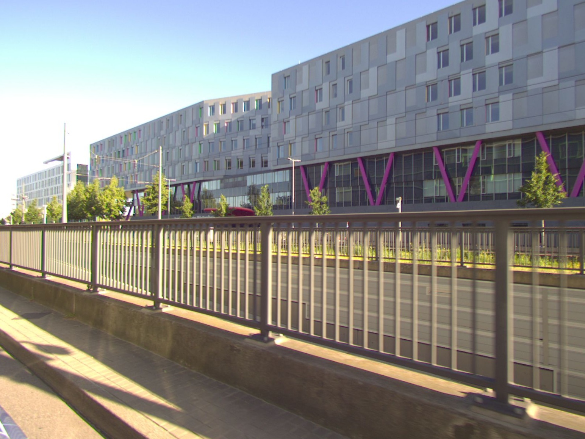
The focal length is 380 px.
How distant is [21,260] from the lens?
8.13m

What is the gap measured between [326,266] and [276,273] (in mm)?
2229

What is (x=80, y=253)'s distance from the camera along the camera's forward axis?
5769 mm

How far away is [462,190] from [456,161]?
3883 millimetres

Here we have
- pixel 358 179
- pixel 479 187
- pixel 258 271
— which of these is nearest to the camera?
pixel 258 271

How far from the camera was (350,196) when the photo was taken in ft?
199

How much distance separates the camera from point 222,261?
15.6 m

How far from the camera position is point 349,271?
11.7 m

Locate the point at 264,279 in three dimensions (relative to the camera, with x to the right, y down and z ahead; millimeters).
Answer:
(-1044, 2168, 14138)

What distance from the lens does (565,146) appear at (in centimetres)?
3887

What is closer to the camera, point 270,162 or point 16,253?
point 16,253

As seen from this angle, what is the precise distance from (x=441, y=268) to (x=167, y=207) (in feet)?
219

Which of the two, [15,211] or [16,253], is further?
[15,211]

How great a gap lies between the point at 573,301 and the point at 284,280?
27.3 feet

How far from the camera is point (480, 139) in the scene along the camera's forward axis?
4276 centimetres

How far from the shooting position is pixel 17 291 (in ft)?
24.7

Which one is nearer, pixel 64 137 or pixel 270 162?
pixel 64 137

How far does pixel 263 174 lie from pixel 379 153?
23295 millimetres

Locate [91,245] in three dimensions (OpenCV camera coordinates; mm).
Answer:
(-2955, 377, 5548)

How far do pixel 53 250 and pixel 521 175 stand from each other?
45.8 meters

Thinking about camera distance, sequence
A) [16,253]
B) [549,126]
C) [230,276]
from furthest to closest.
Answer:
1. [549,126]
2. [230,276]
3. [16,253]

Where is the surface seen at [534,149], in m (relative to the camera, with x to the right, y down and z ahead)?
(25.88, -7.26, 40.61)

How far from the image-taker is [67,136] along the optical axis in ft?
101
